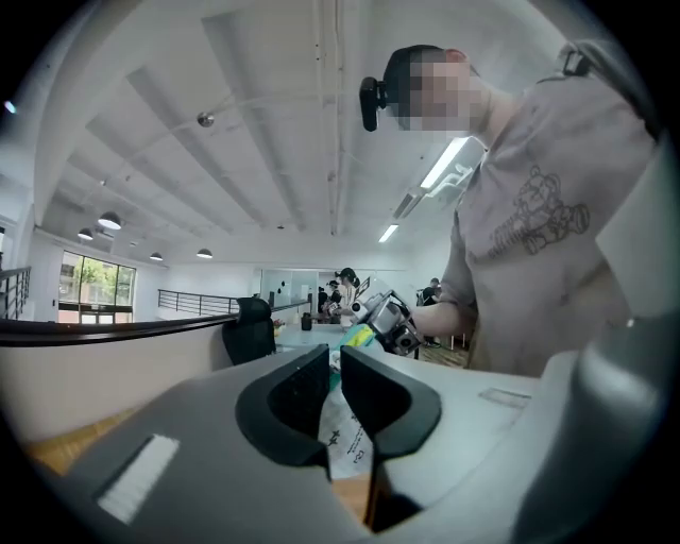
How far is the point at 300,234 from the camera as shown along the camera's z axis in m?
5.007

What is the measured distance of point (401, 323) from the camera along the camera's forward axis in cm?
26.6

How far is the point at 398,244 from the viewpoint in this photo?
4971 millimetres

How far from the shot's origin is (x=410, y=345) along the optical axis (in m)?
0.251
